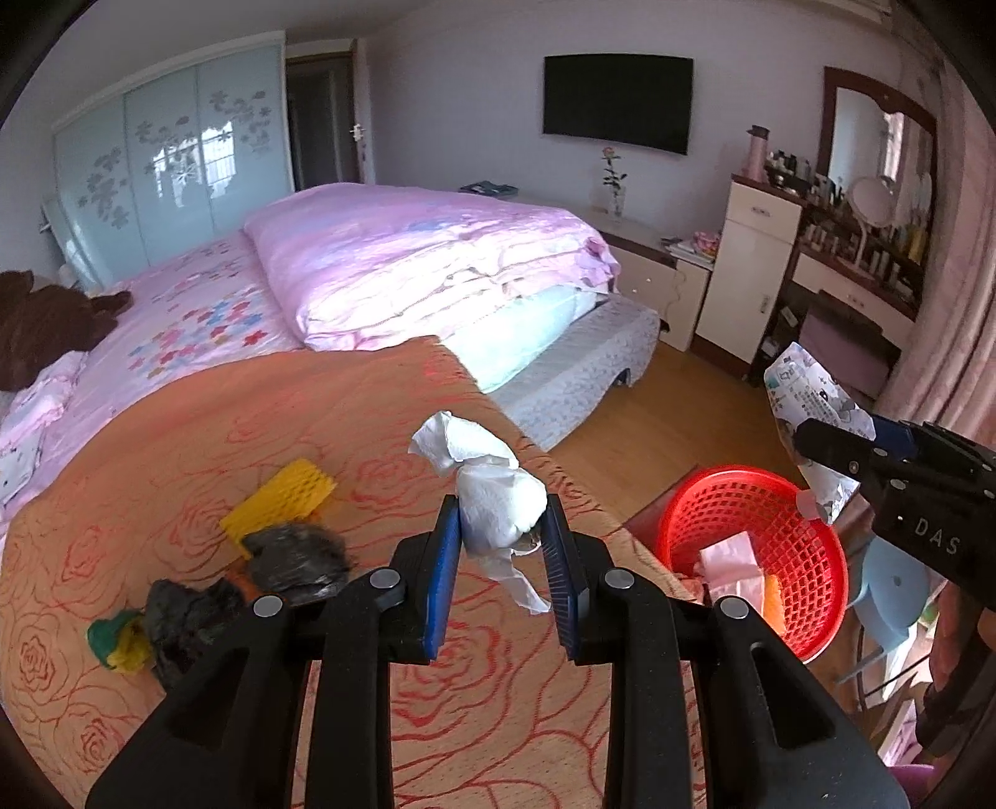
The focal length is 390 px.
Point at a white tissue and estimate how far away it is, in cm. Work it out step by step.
Location: (503, 501)
Edges: (461, 529), (542, 483)
Size in the image = √((542 − 461)² + (529 − 483)²) = 93 px
Physical size ≈ 2.7 cm
Distance from the camera = focal length × physical size ÷ size in the image = 390 × 2.7 ÷ 93 = 11.3 cm
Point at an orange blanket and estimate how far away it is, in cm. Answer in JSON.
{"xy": [503, 723], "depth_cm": 13.8}
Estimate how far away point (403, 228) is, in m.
0.79
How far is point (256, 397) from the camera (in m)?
0.31
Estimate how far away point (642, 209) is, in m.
1.66
